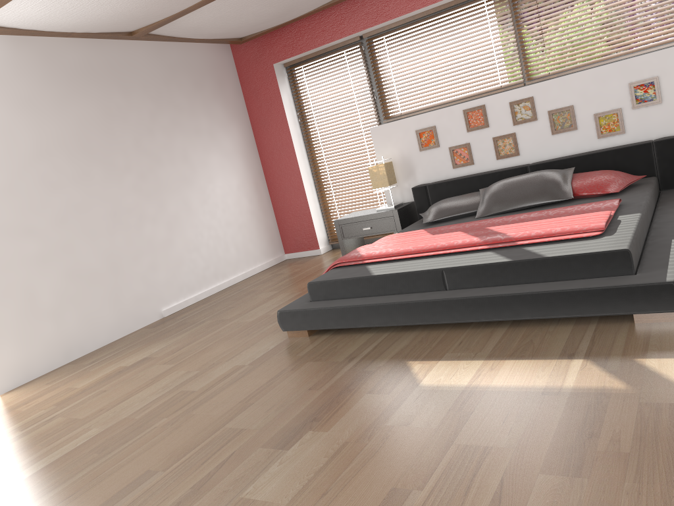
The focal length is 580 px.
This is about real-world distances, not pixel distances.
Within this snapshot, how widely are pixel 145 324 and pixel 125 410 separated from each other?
2037 millimetres

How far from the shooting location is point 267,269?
639cm

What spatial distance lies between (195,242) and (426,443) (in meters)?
4.06

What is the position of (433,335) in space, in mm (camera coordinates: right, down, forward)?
(508, 436, 3078)

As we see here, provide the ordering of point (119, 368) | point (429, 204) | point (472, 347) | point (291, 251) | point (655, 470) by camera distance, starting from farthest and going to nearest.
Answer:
point (291, 251), point (429, 204), point (119, 368), point (472, 347), point (655, 470)

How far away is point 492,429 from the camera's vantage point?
202 cm

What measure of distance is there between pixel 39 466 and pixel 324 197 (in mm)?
4351

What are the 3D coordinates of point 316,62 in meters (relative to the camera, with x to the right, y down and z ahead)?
(-0.22, -1.99, 6.11)

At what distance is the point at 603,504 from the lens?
152 cm

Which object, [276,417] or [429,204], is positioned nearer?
[276,417]

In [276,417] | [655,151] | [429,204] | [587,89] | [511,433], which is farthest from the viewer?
[429,204]

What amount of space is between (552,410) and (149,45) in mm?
4900

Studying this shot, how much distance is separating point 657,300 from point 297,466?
5.48 feet

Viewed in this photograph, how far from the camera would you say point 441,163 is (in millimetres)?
5413

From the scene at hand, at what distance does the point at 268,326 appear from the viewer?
4066 millimetres

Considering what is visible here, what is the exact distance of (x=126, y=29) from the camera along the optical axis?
466cm

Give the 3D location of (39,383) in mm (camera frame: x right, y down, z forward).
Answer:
(-2072, 909, 4060)

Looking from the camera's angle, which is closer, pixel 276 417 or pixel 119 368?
pixel 276 417

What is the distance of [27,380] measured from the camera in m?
4.18

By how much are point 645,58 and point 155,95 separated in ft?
13.6

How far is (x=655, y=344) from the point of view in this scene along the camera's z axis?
92.6 inches

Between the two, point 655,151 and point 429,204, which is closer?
point 655,151

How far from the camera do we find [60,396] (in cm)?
364
